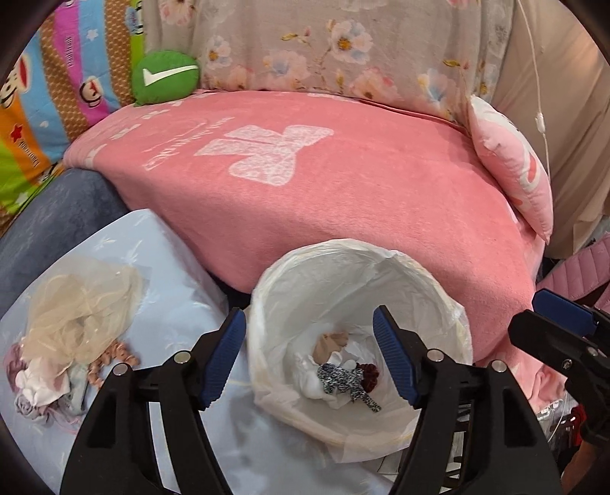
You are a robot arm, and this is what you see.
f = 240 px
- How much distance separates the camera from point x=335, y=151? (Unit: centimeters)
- Roughly 42.3cm.
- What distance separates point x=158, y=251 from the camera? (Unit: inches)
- Roughly 11.4in.
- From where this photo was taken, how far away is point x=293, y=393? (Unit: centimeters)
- Roughly 18.4cm.
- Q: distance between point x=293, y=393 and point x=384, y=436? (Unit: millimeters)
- Roughly 95mm.
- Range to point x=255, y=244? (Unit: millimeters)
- Roughly 360mm.
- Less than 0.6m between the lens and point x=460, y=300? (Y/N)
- Y.
